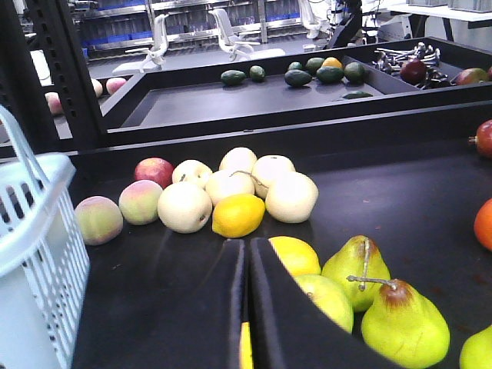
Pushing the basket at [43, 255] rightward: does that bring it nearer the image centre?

yes

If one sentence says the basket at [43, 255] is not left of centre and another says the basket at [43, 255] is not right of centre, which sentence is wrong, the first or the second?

the first

